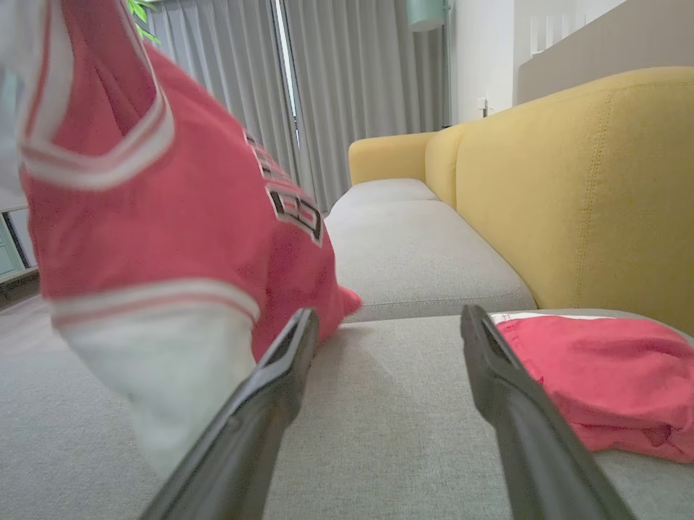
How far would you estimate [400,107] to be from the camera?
11.550 ft

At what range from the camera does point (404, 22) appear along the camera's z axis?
332.8 cm

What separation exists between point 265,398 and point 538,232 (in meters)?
0.69

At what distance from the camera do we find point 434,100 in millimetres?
3466

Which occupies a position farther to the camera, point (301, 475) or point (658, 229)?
point (658, 229)

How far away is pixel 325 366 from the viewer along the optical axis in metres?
0.37

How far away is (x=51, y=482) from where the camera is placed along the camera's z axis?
26.9 centimetres

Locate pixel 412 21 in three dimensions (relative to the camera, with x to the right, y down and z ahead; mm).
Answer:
(520, -1883, 2891)

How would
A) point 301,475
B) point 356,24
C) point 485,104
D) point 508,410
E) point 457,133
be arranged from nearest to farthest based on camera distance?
point 508,410 < point 301,475 < point 457,133 < point 485,104 < point 356,24

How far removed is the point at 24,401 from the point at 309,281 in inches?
13.52

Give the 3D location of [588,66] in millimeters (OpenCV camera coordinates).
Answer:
(717, -579, 1018)

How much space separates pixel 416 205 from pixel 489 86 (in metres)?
1.10

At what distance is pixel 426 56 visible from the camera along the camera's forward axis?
3377mm

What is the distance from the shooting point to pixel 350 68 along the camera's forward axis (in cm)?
348.7

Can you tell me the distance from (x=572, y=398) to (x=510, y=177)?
0.69 metres

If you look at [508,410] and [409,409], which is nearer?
[508,410]

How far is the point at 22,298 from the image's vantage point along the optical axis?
214.5 centimetres

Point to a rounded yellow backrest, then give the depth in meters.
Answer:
(608, 188), 0.492 meters
